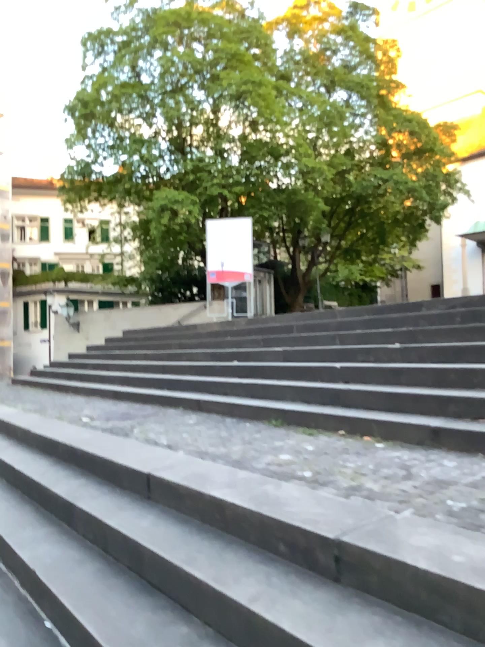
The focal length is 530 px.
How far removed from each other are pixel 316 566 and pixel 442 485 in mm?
827

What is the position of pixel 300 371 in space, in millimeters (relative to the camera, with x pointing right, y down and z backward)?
(549, 511, -4949)

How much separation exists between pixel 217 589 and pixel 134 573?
26.0 inches

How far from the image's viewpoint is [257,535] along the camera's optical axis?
208 centimetres

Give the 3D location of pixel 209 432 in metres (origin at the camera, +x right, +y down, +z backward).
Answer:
(-0.22, 0.78, -3.61)

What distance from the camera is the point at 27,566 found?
2410 millimetres

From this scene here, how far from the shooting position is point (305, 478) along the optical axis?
93.9 inches

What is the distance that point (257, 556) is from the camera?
79.7 inches

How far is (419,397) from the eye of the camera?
12.1 ft

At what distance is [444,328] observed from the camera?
437 centimetres

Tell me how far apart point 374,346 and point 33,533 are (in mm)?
3138

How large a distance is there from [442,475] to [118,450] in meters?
1.85

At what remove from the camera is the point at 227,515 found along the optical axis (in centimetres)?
221

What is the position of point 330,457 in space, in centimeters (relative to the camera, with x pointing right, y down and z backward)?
(49, 78, -294)

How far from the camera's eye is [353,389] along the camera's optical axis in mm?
4219

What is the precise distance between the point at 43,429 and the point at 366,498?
2824 millimetres

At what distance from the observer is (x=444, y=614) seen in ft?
4.77
